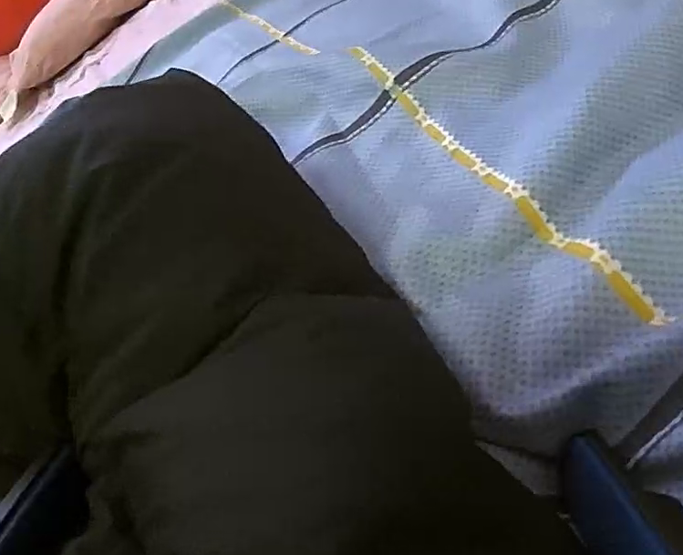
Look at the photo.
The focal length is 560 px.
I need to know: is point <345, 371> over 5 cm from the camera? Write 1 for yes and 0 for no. 1
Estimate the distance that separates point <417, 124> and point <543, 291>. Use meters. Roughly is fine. 0.10 m
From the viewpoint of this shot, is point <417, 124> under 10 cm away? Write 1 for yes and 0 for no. 0
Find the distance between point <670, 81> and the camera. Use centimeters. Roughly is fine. 16 cm
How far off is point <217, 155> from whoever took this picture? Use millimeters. 148 mm
